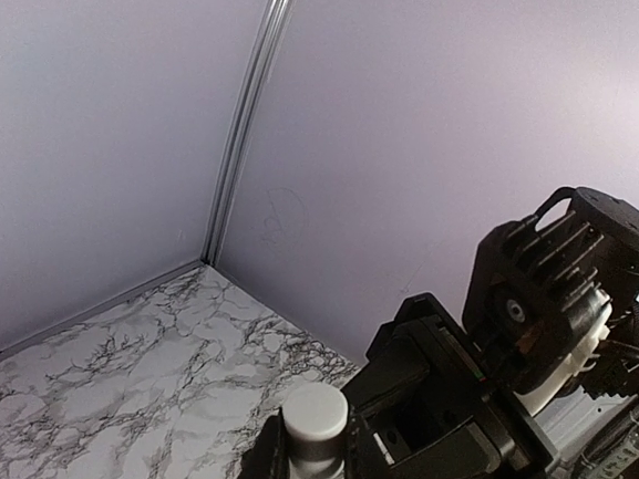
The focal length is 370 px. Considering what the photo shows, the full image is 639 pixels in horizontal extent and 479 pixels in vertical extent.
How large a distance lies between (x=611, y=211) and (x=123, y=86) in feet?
1.969

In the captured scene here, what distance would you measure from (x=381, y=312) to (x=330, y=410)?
2.208ft

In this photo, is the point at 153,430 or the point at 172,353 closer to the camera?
the point at 153,430

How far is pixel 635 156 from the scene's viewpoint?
43.9 cm

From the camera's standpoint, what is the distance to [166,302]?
709mm

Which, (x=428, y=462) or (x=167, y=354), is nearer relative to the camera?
(x=428, y=462)

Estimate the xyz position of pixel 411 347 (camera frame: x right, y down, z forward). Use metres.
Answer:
(0.037, 0.043, 0.143)

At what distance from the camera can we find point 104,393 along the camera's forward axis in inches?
19.01

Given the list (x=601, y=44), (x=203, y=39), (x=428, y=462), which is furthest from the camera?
(x=203, y=39)

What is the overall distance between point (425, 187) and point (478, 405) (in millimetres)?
547

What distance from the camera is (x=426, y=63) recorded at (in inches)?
22.48

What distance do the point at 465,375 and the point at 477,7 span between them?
0.605m

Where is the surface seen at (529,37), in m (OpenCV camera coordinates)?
(0.338, -0.323, 0.474)

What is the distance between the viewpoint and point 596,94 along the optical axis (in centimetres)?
44.8

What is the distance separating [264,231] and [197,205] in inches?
6.30

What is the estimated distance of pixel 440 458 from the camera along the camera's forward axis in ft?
0.358

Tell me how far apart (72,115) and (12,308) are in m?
0.326

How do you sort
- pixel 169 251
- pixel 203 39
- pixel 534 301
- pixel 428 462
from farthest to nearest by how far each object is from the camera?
pixel 169 251, pixel 203 39, pixel 428 462, pixel 534 301

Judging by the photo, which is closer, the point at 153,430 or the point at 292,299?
the point at 153,430

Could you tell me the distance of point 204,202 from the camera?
80.8 centimetres

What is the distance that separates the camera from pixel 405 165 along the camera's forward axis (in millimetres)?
639

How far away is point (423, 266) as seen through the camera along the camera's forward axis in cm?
67.1

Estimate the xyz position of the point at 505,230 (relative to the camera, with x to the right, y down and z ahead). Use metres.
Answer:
(0.046, -0.002, 0.085)
